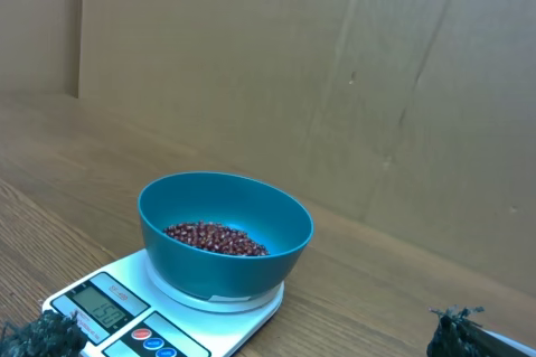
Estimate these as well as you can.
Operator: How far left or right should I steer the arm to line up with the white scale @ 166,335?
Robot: 3.1 inches left
